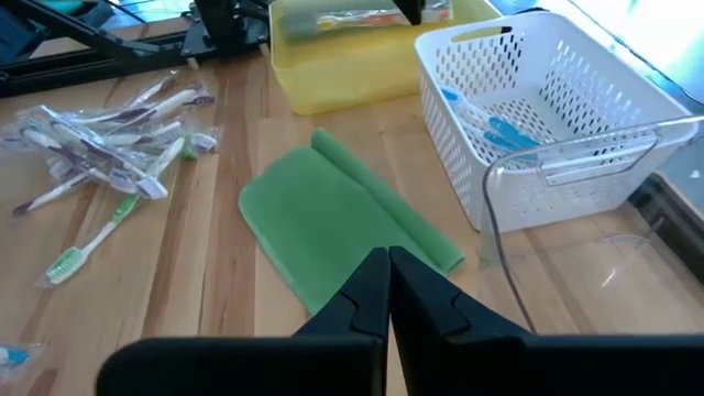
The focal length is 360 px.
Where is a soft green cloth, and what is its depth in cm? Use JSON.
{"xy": [323, 212], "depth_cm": 31.1}
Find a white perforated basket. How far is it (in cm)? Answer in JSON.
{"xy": [534, 72], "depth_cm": 37.5}
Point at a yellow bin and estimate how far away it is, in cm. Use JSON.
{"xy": [341, 70], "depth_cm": 37.7}
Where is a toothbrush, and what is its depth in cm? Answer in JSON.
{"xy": [72, 259], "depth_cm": 30.8}
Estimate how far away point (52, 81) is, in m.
0.515
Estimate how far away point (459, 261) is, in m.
0.272
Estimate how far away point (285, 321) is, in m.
0.261
